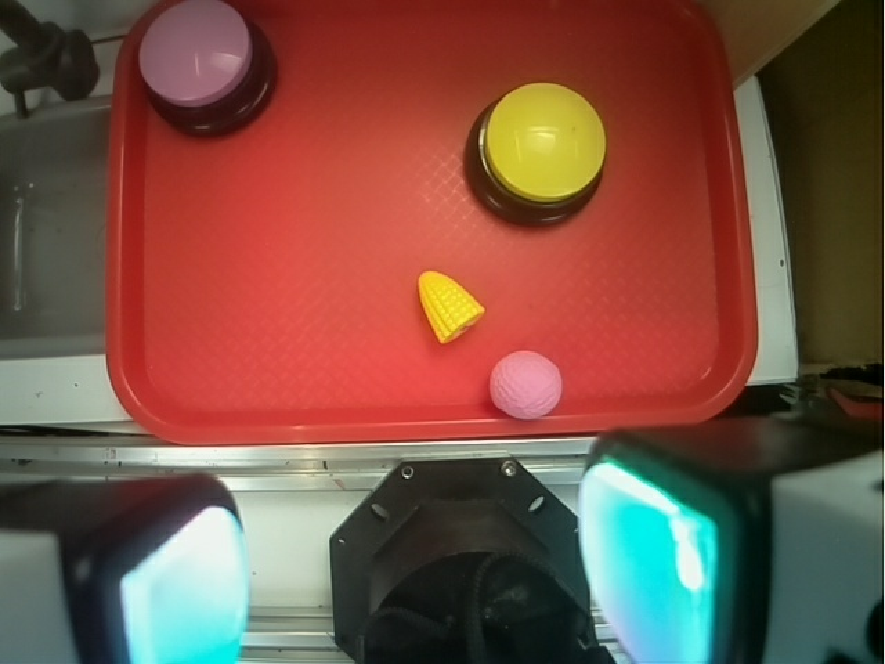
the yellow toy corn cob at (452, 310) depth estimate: 11 inches
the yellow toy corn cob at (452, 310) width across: 1 inch
